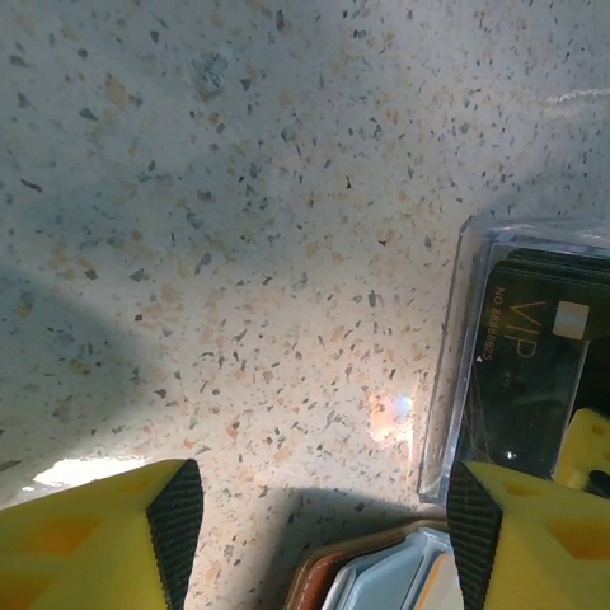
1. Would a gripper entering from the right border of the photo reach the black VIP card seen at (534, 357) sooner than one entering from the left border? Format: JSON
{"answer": "yes"}
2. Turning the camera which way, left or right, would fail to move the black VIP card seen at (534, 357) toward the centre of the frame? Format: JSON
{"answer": "left"}
